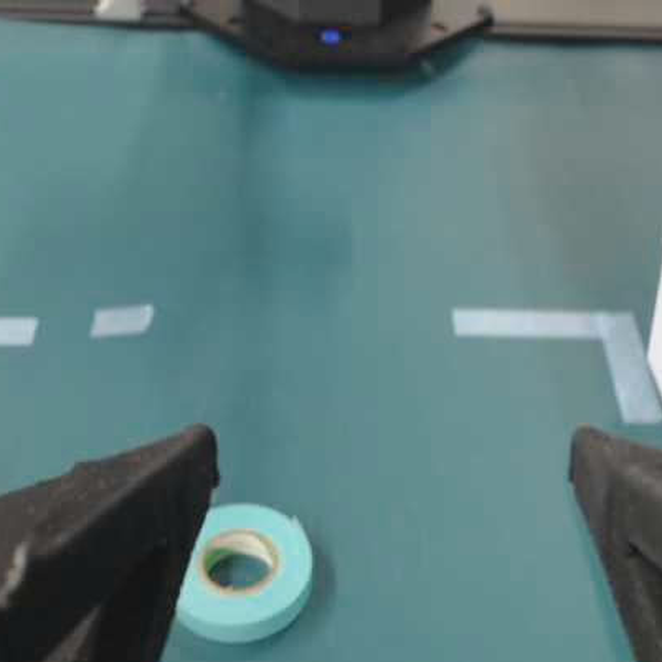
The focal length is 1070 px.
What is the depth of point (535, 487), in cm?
43.4
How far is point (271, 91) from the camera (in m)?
0.655
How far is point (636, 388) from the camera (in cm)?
47.9
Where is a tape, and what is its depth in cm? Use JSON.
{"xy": [218, 611], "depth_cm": 37.2}
